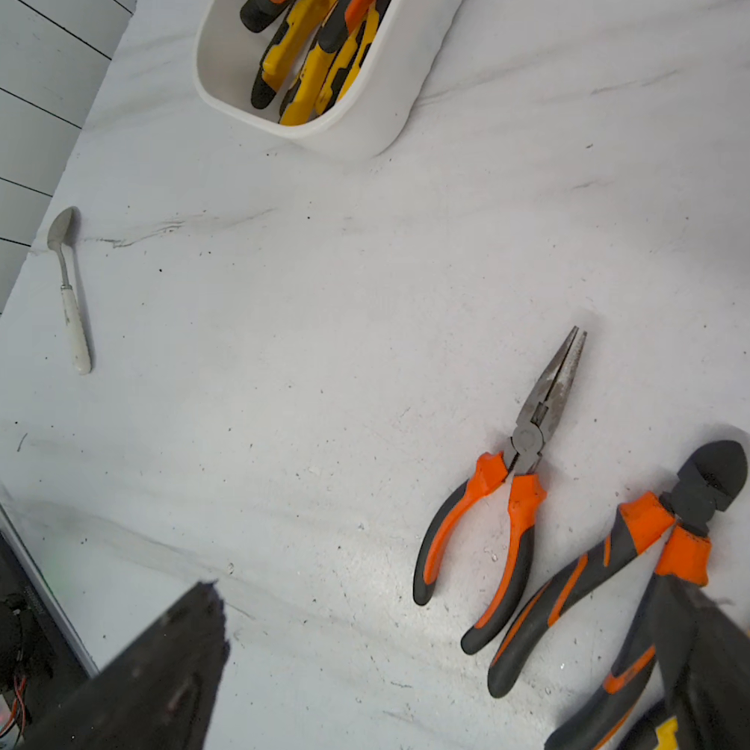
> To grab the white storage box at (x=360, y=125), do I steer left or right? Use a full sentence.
The white storage box at (x=360, y=125) lies to the gripper's left.
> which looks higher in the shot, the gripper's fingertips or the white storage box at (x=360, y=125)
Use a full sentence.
In the shot, the white storage box at (x=360, y=125) appears higher than the gripper's fingertips.
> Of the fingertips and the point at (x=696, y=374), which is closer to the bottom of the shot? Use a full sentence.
The fingertips are closer to the bottom edge than the point at (x=696, y=374).
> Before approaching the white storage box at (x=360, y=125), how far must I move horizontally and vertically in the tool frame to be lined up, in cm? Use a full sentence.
The alignment correction needed for the white storage box at (x=360, y=125) in the gripper frame is 5.1 cm left and 5.4 cm up.
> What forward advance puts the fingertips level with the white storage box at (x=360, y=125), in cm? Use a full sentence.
Ignoring sideways offset, the white storage box at (x=360, y=125) is ahead of the fingertips along the approach axis by 25.8 cm.
